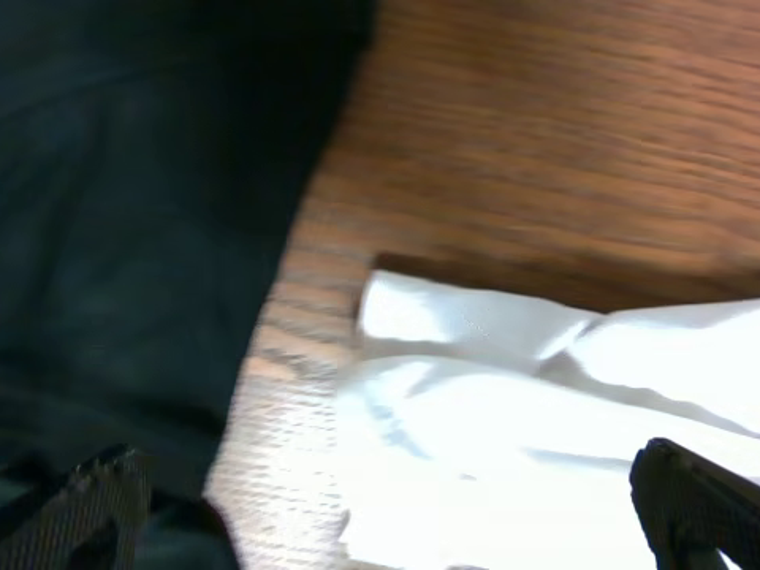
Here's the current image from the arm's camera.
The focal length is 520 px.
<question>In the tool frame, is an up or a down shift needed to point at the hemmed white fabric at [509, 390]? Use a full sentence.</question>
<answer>In the end effector's frame, pointing straight at the hemmed white fabric at [509, 390] requires the gripper to move down.</answer>
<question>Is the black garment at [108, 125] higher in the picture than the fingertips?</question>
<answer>Yes.</answer>
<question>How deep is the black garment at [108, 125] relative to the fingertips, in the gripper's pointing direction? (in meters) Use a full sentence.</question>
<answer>The black garment at [108, 125] lies ahead of the gripper tips, along the gripper axis, by 0.109 m.</answer>
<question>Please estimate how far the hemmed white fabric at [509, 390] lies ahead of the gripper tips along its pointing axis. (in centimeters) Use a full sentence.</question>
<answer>The remaining forward travel before the fingers are even with the hemmed white fabric at [509, 390] is 7.7 cm.</answer>
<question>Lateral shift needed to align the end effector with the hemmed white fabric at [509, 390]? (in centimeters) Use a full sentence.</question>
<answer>Relative to the jaws, the side-to-side position of the hemmed white fabric at [509, 390] is 4.2 cm to the right.</answer>
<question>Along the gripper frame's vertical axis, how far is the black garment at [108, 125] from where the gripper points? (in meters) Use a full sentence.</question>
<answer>In gripper coordinates, the vertical correction needed to align with the black garment at [108, 125] is 0.045 m up.</answer>
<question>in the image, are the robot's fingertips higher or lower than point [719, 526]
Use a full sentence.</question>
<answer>In the image, the robot's fingertips appear higher than point [719, 526].</answer>
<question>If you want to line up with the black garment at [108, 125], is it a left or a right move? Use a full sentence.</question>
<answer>From the hand's current position, the black garment at [108, 125] is to the left.</answer>
